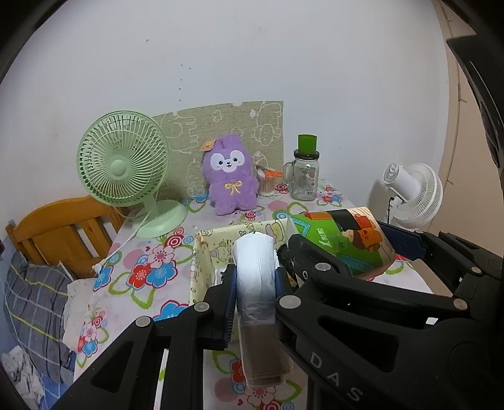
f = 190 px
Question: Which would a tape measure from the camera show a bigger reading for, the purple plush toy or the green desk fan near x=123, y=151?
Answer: the purple plush toy

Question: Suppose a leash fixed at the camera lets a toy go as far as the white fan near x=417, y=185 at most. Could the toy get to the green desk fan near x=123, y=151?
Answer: yes

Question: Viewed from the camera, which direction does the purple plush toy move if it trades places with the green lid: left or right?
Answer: right

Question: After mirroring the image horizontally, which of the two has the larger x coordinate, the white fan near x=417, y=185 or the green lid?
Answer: the green lid

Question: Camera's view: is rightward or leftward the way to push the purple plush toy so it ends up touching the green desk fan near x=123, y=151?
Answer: leftward

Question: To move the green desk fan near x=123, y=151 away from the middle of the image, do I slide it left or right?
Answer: left

